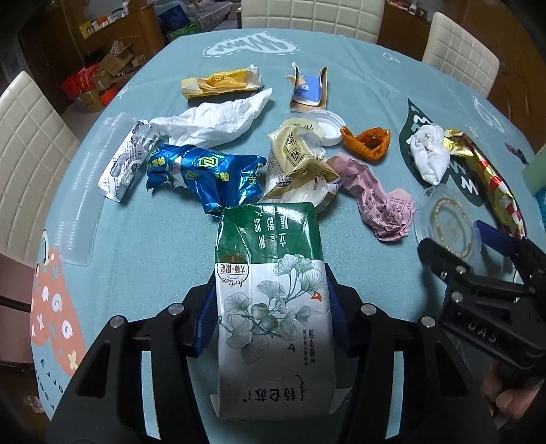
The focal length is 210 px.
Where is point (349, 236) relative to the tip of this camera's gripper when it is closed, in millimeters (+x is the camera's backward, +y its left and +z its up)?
(-8, -54, 23)

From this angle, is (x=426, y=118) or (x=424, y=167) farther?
(x=426, y=118)

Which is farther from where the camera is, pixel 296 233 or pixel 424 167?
pixel 424 167

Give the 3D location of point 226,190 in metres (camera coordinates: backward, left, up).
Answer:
(-0.123, 0.027, 0.017)

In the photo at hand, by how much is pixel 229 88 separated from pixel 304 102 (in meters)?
0.081

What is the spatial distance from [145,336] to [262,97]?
0.662 feet

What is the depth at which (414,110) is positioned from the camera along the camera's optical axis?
0.685 feet

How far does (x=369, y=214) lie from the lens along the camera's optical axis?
0.434ft

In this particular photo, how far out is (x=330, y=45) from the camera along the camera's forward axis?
0.284 meters

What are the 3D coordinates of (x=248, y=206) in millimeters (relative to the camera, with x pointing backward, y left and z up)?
(-101, 12, 6)

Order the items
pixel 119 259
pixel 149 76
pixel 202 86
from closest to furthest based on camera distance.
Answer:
pixel 119 259
pixel 202 86
pixel 149 76

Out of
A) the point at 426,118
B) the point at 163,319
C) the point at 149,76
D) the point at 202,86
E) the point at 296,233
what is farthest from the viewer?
the point at 149,76

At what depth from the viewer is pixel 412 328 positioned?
64 millimetres

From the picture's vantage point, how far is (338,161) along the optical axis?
13.0 centimetres

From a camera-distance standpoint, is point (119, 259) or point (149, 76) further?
point (149, 76)

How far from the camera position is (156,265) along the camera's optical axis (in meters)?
0.128

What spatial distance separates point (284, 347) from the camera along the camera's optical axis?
0.077m

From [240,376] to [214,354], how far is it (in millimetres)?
47

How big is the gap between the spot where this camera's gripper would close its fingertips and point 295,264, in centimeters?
4.3

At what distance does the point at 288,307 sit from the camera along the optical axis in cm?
8.5

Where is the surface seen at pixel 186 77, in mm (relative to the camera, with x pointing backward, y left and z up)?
(-227, 119, 197)

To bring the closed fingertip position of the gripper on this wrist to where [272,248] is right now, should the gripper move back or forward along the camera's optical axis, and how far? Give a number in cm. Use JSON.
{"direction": "back", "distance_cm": 3.7}

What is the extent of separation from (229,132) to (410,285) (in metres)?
0.181

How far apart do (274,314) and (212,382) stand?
0.073 metres

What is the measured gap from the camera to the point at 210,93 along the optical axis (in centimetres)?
18.7

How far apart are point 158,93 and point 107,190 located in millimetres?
169

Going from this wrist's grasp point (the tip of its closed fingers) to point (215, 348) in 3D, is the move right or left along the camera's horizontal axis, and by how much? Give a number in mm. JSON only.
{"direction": "left", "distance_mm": 34}
